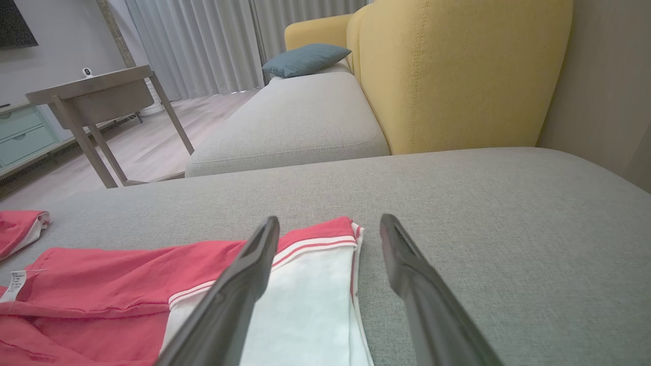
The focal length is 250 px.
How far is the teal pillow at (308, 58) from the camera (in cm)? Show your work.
True span ≈ 52.0 cm
Endpoints: (269, 72), (343, 47)
Span in pixels = sqrt((343 - 269)^2 + (72 - 47)^2) = 78 px
Depth = focal length * true span / span in pixels = 250 * 52.0 / 78 = 166.7 cm
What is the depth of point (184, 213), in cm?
36.1
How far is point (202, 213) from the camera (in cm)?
35.6
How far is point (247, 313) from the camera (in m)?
0.07
